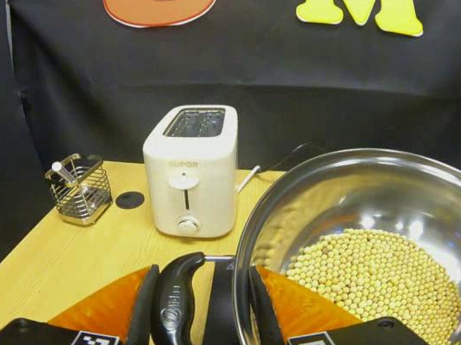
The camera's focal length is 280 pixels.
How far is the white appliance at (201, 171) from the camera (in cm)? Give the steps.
True size ≈ 12.3 cm
Endpoints: (147, 171), (235, 171)
Apparent size = 235 - 147 = 88 px
Distance = focal length * true size / apparent size = 280 * 12.3 / 88 = 39.1 cm
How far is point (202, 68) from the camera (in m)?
0.638
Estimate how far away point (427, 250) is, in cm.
20.1
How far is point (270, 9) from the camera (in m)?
0.578
